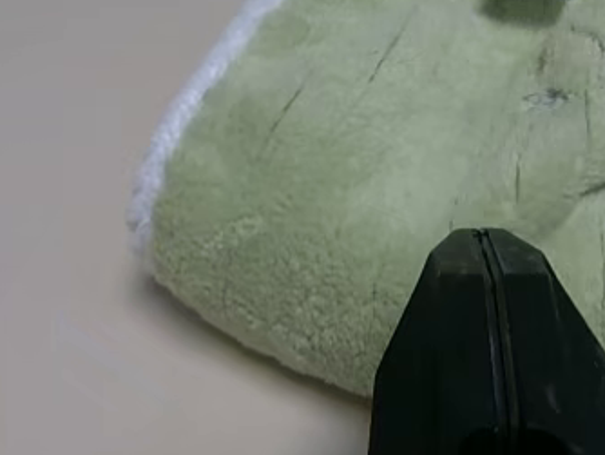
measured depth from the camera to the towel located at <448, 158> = 174 millimeters
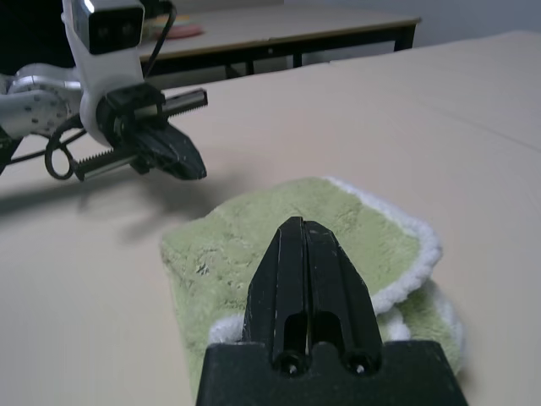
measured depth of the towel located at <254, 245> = 173 millimeters
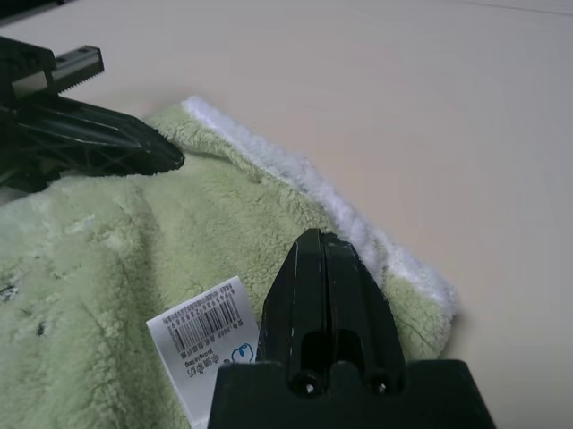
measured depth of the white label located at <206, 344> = 92 millimeters
